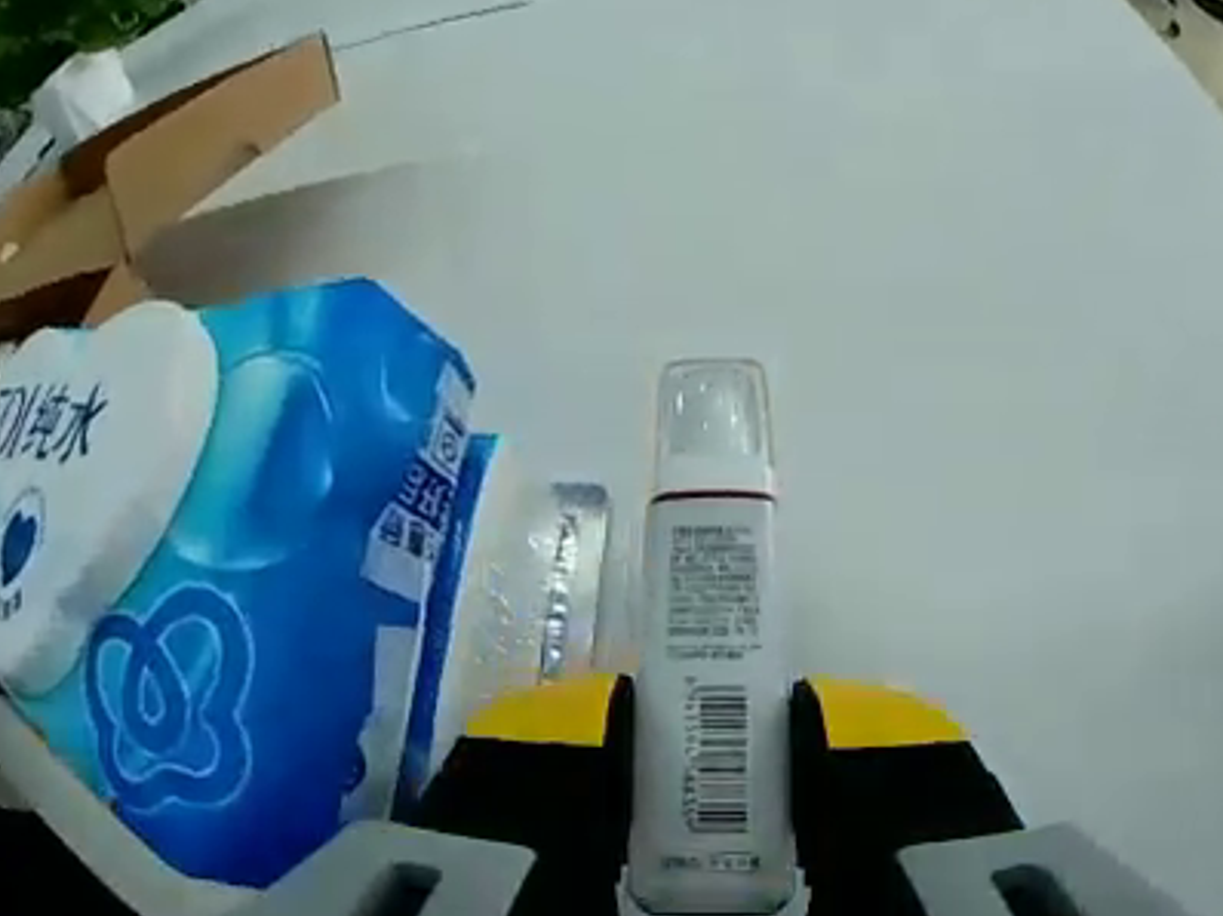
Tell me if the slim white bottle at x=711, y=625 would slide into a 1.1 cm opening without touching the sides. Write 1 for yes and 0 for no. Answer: 0
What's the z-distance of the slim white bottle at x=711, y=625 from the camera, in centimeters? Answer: 10.4
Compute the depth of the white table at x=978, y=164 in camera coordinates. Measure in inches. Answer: 9.9
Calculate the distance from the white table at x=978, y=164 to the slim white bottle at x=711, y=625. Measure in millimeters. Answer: 237
